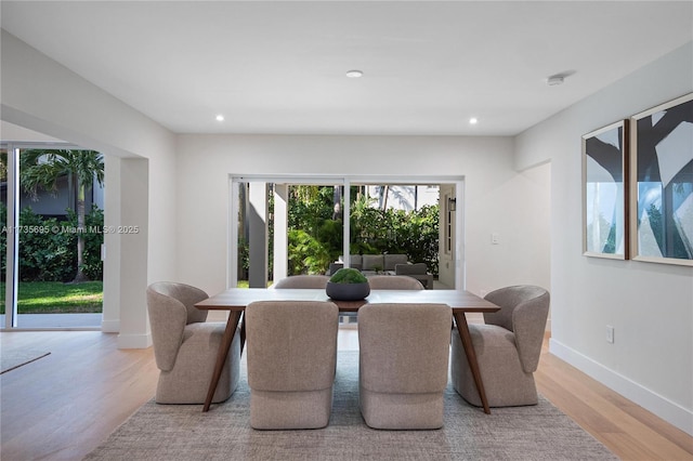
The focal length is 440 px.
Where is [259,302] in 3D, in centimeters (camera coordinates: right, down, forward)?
(-48, 40, 242)

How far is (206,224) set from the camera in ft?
17.2

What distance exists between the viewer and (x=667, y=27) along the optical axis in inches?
95.9

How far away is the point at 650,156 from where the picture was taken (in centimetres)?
291

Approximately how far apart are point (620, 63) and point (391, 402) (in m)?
2.70

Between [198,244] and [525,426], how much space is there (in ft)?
13.2

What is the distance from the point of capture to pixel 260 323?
240cm

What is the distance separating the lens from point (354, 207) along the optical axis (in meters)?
5.48

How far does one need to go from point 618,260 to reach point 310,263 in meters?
3.38

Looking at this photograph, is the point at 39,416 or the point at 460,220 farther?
the point at 460,220

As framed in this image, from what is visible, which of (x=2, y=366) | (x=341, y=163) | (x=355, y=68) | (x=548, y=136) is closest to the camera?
(x=355, y=68)

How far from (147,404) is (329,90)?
8.79 feet

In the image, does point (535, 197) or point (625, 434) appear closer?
point (625, 434)

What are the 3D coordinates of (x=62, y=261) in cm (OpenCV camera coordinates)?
(-345, 37, 529)

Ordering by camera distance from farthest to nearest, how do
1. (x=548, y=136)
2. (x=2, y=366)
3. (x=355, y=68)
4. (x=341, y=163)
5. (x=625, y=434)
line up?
(x=341, y=163), (x=548, y=136), (x=2, y=366), (x=355, y=68), (x=625, y=434)

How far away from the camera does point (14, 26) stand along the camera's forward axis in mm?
2475

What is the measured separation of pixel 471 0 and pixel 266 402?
2.41m

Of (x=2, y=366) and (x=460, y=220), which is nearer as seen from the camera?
(x=2, y=366)

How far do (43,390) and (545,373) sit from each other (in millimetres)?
3936

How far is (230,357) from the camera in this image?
2.95 meters

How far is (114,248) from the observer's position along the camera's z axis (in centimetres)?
500

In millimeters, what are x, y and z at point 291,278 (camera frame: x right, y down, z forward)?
(-481, 424, 3834)

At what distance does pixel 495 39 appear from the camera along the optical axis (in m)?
2.61
